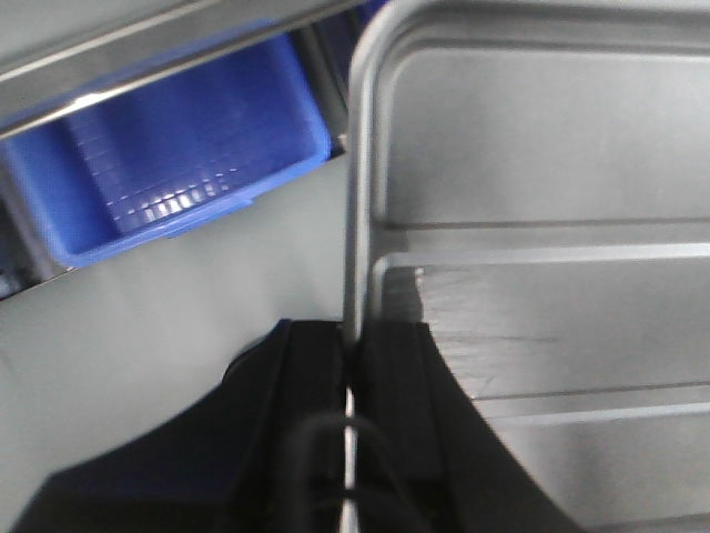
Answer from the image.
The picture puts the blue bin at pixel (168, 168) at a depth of 0.799 m.
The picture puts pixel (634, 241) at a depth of 0.136 m.
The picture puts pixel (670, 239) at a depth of 0.137 m.
